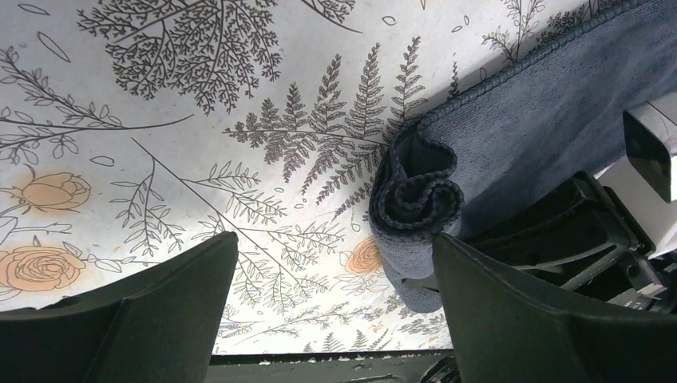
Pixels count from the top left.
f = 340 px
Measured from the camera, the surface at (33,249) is 5 in away.
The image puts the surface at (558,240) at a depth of 8 in.
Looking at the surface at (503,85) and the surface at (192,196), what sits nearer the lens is the surface at (192,196).
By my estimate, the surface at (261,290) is 8 in from the camera.
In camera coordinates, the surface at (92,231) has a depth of 5 in.
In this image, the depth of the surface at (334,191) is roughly 7 in.
